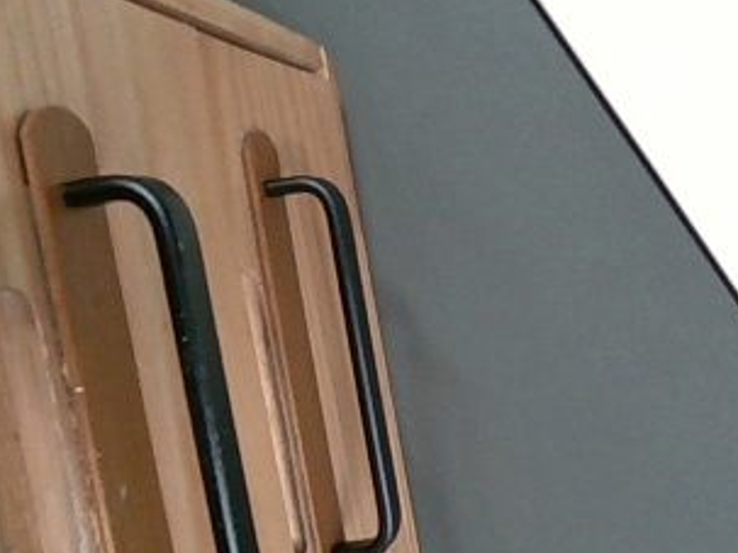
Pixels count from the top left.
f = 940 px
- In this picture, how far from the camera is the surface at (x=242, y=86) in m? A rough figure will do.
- approx. 0.41 m
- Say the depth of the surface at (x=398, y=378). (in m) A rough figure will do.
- approx. 0.53 m
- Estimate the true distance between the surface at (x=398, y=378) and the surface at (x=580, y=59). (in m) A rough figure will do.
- approx. 0.20 m
